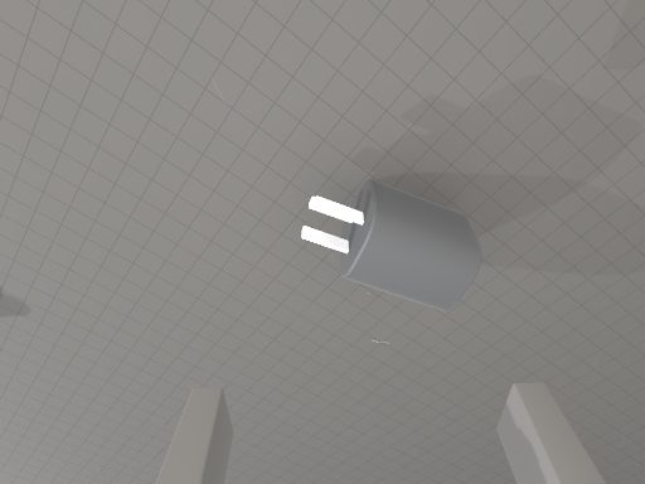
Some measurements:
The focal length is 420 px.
The point at column 561, row 324 or the point at column 367, row 71: which one is farther away from the camera?
the point at column 561, row 324
I wonder if the point at column 182, row 357 is further away from the camera than the point at column 115, row 100. Reply YES or NO.
YES
Can you tell how far the point at column 217, row 369 is from the camera? Roughly is fine. Say it as you would aloud.
twenty-two centimetres
How far from the camera would you say the point at column 350, row 6 is? Roughly is fine. Say it as you would aloud.
thirteen centimetres
the camera and the point at column 398, row 69 less than 7 centimetres apart? Reply YES or NO.
NO
